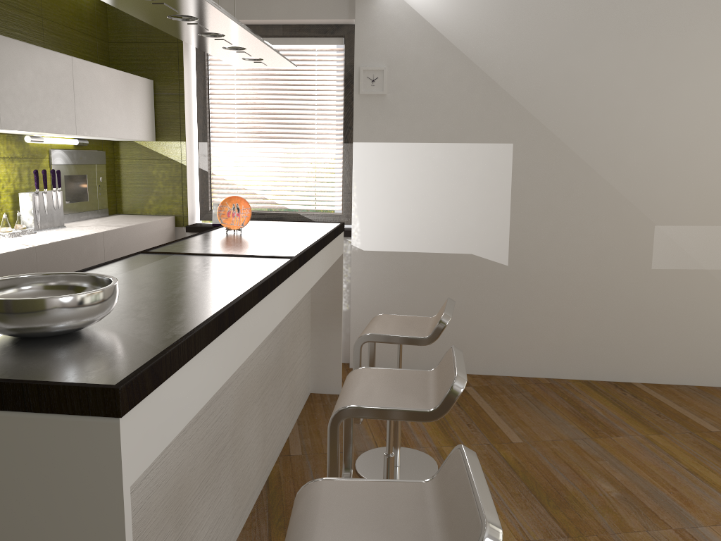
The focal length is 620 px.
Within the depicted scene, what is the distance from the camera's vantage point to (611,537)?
8.48 ft

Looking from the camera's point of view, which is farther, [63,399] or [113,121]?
[113,121]

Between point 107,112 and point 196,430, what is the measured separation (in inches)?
103

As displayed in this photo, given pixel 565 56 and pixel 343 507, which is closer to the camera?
pixel 343 507

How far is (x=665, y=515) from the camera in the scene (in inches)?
108

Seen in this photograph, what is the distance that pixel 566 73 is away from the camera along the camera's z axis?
413cm

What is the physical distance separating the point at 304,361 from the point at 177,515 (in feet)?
6.59

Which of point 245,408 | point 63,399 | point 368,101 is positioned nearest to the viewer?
point 63,399

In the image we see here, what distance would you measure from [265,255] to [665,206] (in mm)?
2974

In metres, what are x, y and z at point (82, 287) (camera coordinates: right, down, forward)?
(-0.68, 0.04, 1.53)

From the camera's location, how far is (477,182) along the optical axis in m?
4.31

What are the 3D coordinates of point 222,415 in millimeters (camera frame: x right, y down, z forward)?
(-505, 528, 2279)

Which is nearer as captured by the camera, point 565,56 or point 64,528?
point 64,528

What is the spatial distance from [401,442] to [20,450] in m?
2.56

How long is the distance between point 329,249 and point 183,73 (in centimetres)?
205

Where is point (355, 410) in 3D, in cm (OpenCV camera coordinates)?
(-1, 45, 200)

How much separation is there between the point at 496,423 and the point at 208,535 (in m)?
2.03

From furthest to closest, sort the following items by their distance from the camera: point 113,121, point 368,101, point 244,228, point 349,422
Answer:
point 368,101, point 113,121, point 244,228, point 349,422

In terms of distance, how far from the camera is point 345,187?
15.4ft

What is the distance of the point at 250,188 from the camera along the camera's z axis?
189 inches

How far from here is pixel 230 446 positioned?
240 cm

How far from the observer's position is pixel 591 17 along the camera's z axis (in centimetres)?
406

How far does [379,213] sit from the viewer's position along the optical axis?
442 cm
